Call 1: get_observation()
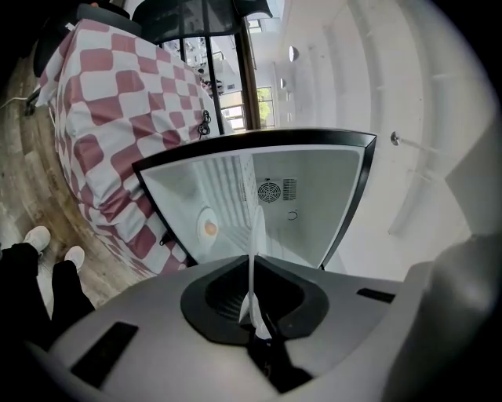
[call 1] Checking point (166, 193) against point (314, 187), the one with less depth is point (166, 193).
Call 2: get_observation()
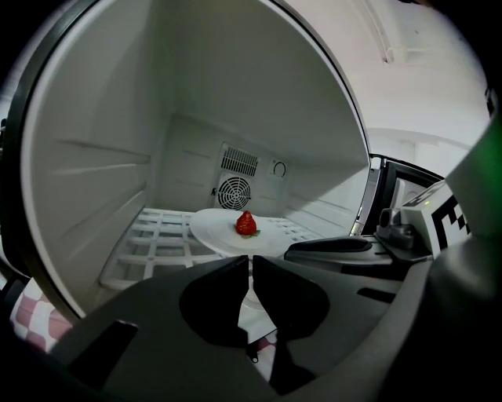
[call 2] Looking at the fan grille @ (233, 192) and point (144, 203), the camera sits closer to point (144, 203).
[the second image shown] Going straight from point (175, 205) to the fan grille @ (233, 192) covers 0.126 m.
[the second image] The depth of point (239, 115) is 0.164 m.
